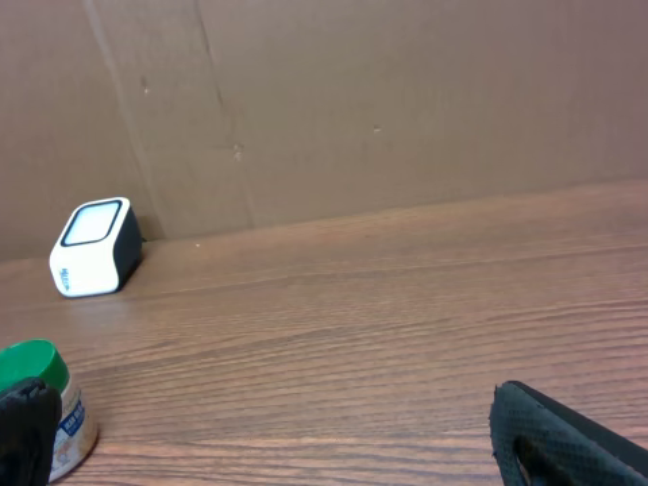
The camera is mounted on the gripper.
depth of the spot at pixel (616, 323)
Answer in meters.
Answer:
0.36
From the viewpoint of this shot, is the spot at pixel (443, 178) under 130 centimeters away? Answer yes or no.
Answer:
Yes
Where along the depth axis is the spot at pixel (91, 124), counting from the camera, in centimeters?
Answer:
60
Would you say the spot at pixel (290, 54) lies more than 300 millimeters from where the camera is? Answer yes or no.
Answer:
Yes
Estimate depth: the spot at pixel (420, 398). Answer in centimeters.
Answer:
32
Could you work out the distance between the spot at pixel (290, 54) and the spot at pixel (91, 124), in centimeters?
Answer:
30
